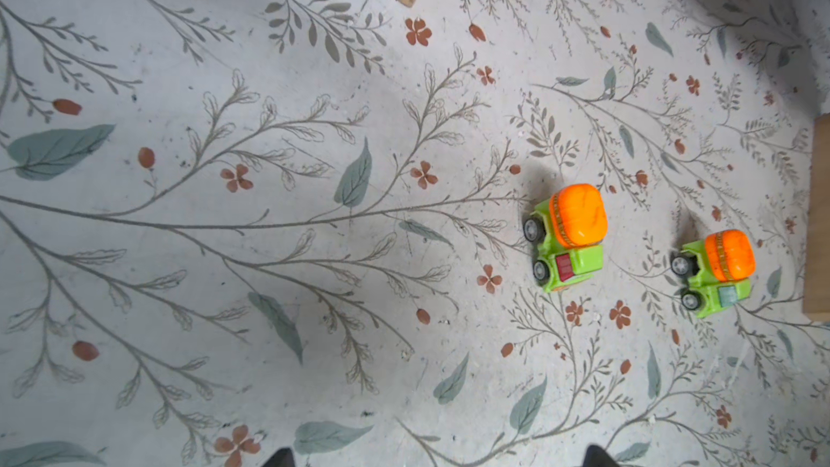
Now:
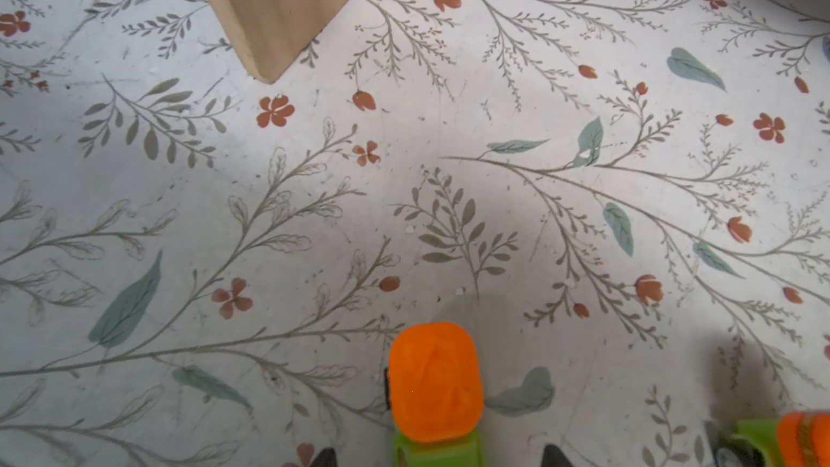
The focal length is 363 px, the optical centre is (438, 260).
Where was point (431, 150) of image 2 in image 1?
[524, 78]
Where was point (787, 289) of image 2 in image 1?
[698, 181]
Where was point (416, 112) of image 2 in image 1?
[511, 47]
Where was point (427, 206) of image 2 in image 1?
[528, 119]
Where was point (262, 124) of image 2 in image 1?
[411, 42]
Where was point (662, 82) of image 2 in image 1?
[643, 46]
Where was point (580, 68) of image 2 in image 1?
[601, 28]
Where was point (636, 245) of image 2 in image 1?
[635, 152]
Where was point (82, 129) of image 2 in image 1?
[268, 26]
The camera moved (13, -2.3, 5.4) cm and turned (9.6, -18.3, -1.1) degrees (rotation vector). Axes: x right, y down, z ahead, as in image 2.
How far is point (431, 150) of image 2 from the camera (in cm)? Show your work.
Same point in image 1: (524, 78)
Lens distortion: small, but non-square pixels can throw off triangulation
Estimated depth ~ 16.0 cm
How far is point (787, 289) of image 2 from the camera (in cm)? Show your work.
Same point in image 1: (698, 181)
Lens distortion: small
Corrected for the turn = (698, 181) rotated by (-9.6, 18.3, 1.1) degrees = (925, 234)
Disparity in x = 925 - 787 = 138 px
Pixels from centre = 925 - 438 = 487 px
Depth = (focal length * move right - pixels from centre * move ahead) / disparity = (363 * 13 - 487 * 5.4) / 138 = (4719 - 2629.8) / 138 = 2089.2 / 138 = 15.1 cm
